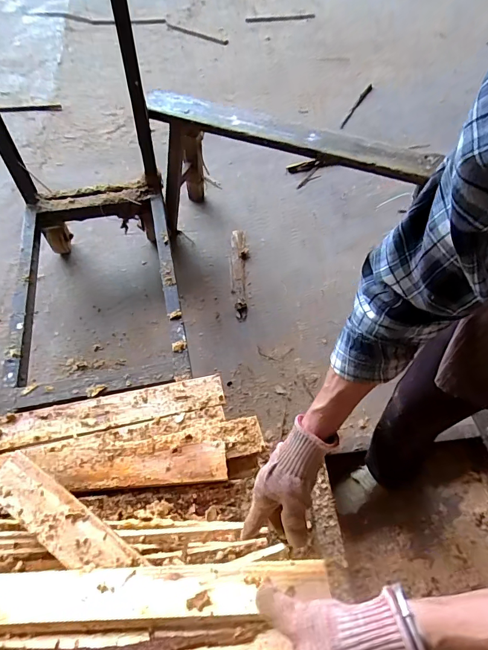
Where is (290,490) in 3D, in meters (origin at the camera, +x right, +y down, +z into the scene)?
(0.053, 0.187, 0.445)

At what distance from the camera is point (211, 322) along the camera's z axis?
1248 mm

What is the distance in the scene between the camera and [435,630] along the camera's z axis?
0.297 metres

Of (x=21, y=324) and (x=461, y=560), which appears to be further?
(x=21, y=324)

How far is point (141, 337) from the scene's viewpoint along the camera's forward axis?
1.212 metres

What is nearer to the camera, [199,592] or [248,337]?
[199,592]

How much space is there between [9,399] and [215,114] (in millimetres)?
936

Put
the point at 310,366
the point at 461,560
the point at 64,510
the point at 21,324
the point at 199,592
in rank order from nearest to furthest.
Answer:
the point at 199,592 → the point at 64,510 → the point at 461,560 → the point at 21,324 → the point at 310,366

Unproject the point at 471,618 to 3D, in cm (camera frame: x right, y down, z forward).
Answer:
(16.6, 21.4, 29.3)

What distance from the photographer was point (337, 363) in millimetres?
440

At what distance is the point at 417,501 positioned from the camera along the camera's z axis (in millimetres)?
939

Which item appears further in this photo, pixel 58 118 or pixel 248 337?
pixel 58 118

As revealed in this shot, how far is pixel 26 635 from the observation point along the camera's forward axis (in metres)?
0.491

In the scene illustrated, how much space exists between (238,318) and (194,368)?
9.25 inches

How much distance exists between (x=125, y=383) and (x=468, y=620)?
0.747 meters

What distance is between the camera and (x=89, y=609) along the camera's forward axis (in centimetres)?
50.4

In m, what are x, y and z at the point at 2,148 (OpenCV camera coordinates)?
(-0.737, -0.537, 1.152)

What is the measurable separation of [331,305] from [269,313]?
0.663 feet

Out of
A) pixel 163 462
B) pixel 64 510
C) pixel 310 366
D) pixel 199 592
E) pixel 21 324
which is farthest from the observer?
pixel 310 366

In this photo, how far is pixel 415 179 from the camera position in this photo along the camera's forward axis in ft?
3.357

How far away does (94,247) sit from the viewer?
1446mm

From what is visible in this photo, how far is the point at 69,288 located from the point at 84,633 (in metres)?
1.058

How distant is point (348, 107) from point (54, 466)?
84.91 inches
